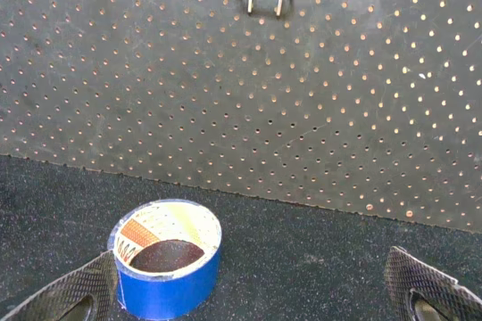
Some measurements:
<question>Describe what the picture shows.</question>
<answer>A roll of blue tape sits on a dark speckled surface in front of a grey panel full of small holes, with two gripper fingers at the bottom edges.</answer>
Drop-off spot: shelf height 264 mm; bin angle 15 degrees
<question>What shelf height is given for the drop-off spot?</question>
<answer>264 mm</answer>
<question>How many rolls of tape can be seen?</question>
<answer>One</answer>
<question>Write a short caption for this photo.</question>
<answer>Blue tape roll near a perforated panel</answer>
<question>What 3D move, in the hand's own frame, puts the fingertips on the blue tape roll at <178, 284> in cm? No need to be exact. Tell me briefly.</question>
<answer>Approximately 6 cm to the left, 11 cm down and 7 cm forward.</answer>
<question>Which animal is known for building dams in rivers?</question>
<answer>The beaver</answer>
